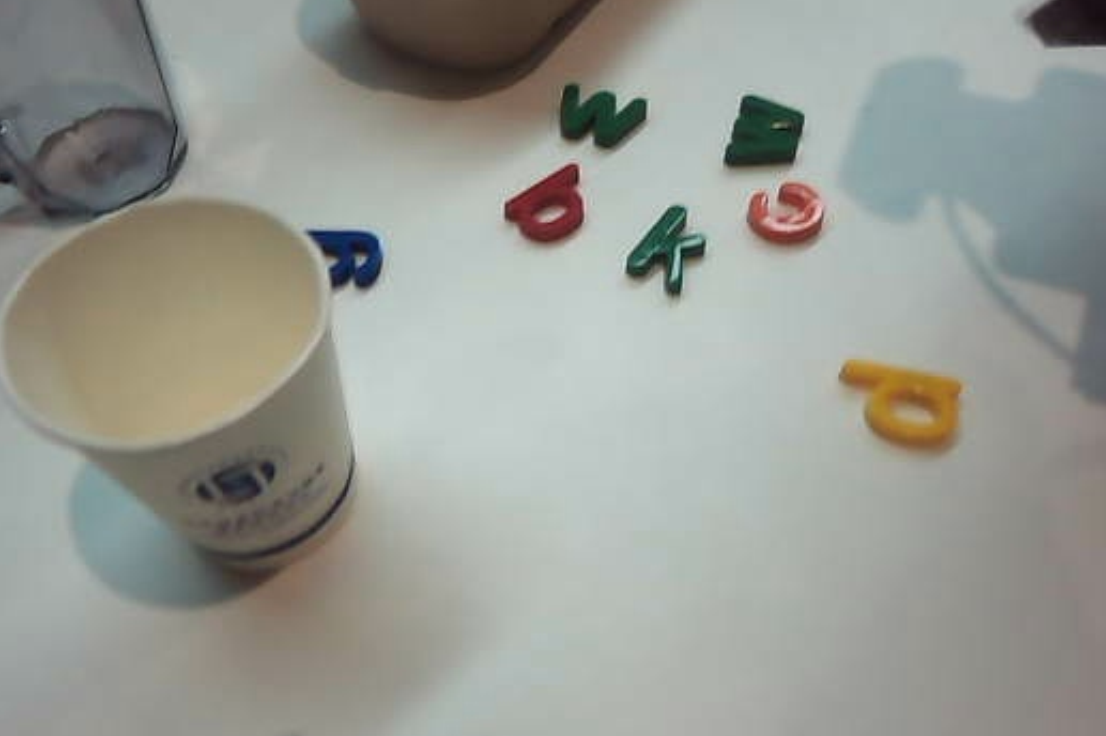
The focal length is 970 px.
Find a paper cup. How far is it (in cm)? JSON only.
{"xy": [165, 345], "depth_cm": 25.9}
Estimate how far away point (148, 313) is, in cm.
25.0
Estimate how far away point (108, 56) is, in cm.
31.5
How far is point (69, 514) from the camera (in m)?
0.288
